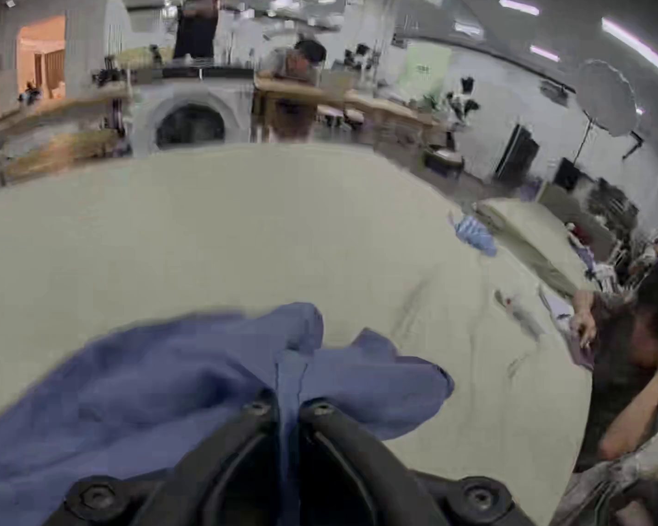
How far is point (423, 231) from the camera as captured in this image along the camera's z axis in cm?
57.5

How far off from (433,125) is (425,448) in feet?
7.656

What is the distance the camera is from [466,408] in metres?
0.263

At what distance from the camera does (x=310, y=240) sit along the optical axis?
0.427m

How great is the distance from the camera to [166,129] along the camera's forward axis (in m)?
0.946

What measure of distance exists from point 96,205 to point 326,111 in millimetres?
2761

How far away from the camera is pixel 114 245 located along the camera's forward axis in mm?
297

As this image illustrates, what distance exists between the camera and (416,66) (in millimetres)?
3944

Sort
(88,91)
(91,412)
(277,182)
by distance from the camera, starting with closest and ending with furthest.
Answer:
(91,412) → (277,182) → (88,91)

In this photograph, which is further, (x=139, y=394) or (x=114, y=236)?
(x=114, y=236)

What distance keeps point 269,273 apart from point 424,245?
0.335 m

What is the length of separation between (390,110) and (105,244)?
1.794 m

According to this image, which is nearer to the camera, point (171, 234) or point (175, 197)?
point (171, 234)

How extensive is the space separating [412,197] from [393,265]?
38.4cm

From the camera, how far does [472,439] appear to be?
232 mm

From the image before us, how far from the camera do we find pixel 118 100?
0.756m

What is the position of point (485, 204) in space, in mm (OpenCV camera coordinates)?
(972, -364, 1439)

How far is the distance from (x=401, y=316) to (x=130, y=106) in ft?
4.046

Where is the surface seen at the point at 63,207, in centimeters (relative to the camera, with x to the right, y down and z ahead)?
(-51.1, -12.1, 32.5)

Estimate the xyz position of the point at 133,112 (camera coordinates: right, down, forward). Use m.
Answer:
(-0.787, -0.663, 0.777)

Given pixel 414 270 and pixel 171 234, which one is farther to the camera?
pixel 414 270

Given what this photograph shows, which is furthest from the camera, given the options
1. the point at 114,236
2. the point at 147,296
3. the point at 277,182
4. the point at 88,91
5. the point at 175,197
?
the point at 88,91

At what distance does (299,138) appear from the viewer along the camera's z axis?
6.391ft
